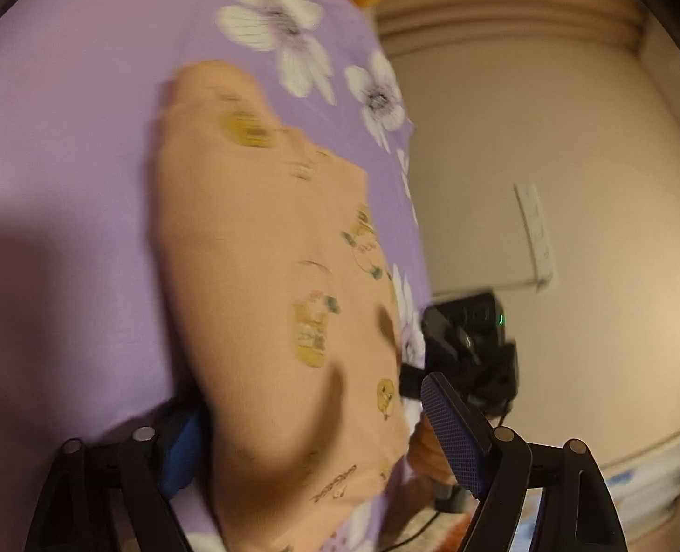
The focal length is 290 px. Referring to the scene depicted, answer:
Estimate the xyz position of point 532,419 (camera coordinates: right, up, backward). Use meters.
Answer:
(0.768, -0.539, -0.831)

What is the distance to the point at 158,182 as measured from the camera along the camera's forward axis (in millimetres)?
81

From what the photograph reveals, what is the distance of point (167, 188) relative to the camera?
8.0 cm

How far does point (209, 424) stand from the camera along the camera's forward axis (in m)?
0.083

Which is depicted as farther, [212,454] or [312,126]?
[312,126]

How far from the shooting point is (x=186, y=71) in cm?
9.1

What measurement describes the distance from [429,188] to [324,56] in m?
0.831

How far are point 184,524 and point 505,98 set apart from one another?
1475 millimetres

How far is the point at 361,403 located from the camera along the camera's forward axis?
130mm

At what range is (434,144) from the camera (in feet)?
3.498

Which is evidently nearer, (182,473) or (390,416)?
(182,473)

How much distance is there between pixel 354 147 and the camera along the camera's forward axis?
33.7cm

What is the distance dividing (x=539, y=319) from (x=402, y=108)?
850 mm

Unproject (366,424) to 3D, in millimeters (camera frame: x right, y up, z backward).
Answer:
(14, -75, -131)

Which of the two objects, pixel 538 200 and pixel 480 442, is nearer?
pixel 480 442

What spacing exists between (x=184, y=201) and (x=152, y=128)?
0.041 meters

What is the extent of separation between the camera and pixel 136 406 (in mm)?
63
